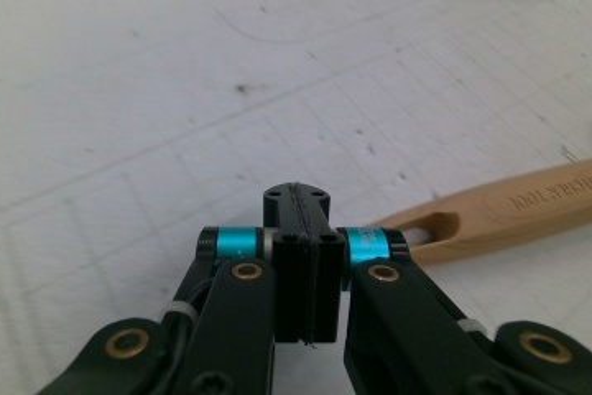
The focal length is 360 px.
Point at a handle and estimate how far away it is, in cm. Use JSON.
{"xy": [520, 209], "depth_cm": 11.8}
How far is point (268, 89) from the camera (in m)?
0.156
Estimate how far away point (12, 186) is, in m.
0.119
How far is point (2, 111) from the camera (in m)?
0.133
